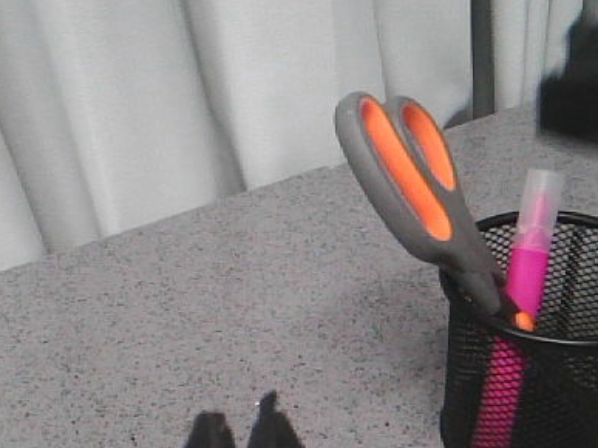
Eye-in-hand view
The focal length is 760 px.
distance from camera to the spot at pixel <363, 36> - 557 mm.
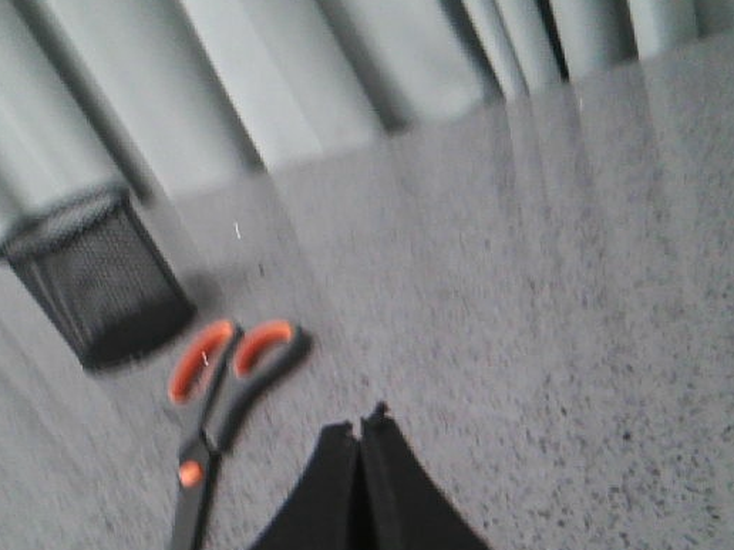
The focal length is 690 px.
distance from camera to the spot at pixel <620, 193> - 405 mm.
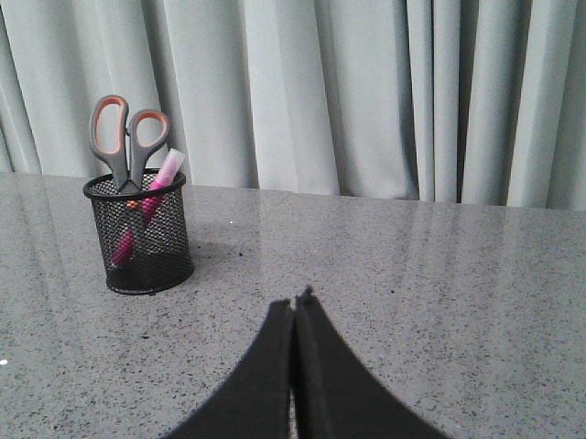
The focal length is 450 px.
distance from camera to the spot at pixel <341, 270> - 444 mm.
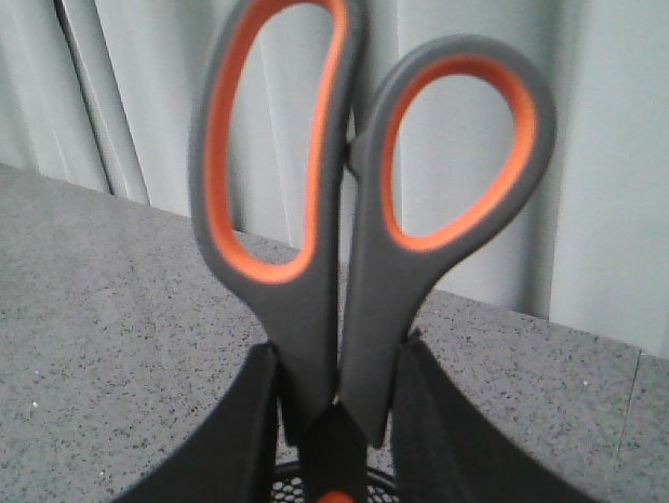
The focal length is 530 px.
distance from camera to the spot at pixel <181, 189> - 547 mm.
